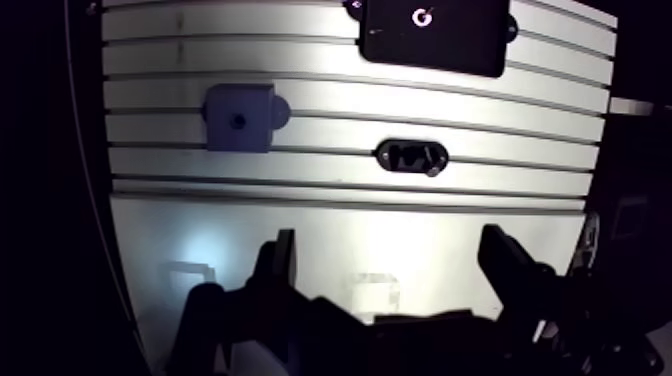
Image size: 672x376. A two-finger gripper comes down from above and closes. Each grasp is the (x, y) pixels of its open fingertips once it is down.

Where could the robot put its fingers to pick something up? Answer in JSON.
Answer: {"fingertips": [[411, 135], [422, 186]]}

